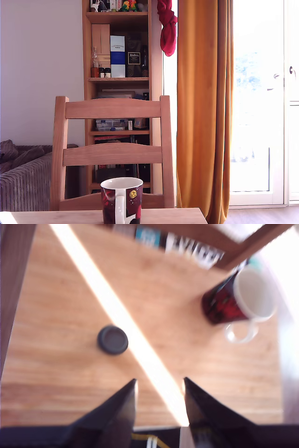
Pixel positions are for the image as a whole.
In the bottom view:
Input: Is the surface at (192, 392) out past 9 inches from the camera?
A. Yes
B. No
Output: B
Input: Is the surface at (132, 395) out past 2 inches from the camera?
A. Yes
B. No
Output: A
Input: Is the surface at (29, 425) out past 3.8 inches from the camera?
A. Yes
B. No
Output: A
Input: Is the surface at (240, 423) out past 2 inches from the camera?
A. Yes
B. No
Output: A
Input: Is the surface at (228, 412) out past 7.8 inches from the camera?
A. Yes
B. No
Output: B
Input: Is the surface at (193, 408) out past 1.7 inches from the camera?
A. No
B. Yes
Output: B
